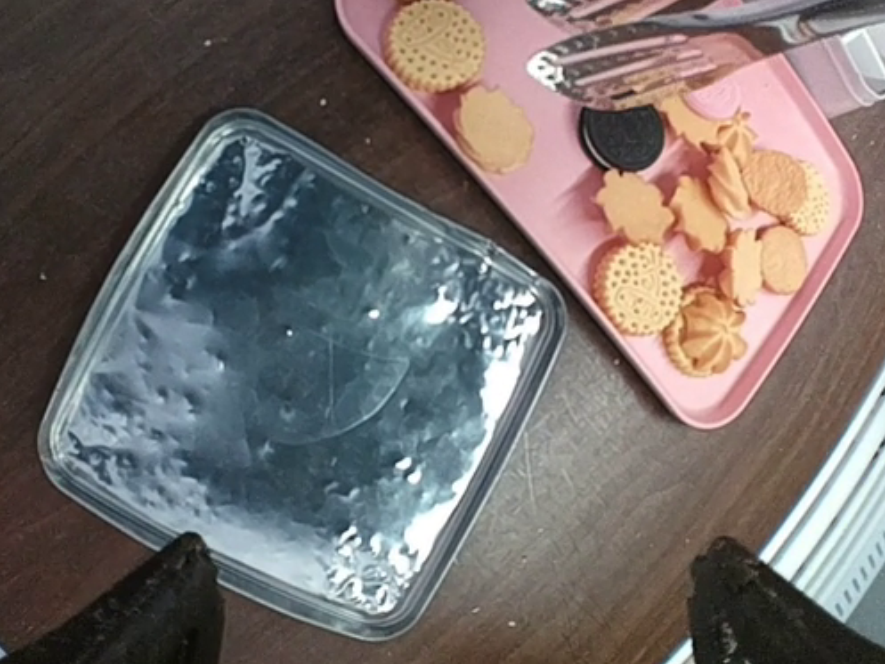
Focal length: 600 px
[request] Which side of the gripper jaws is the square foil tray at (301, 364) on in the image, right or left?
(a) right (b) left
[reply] b
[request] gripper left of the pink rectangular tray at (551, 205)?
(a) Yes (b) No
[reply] a
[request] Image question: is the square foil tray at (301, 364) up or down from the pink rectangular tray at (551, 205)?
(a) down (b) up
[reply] a
